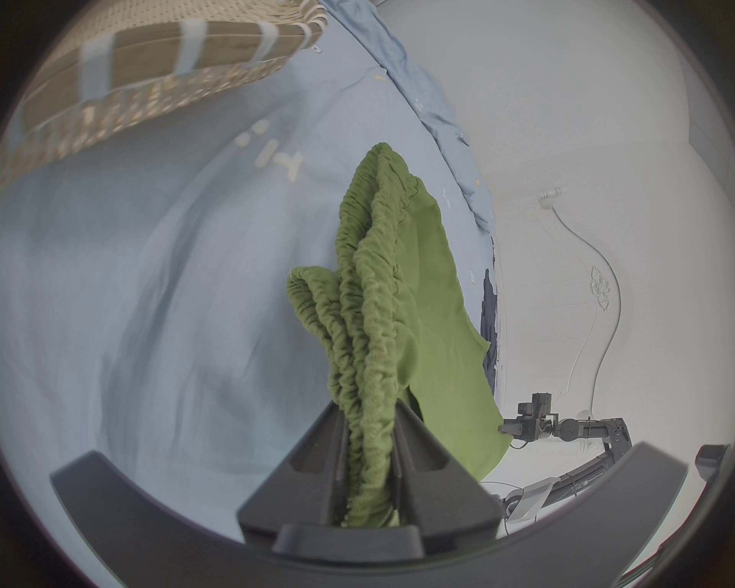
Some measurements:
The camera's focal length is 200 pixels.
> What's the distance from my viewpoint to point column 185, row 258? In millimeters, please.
73 millimeters
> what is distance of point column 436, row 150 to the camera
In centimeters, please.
47.2 centimeters
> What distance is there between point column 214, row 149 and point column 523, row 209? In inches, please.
58.7 inches
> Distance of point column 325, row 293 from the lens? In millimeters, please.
87 millimeters
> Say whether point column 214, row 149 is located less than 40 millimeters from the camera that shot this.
no
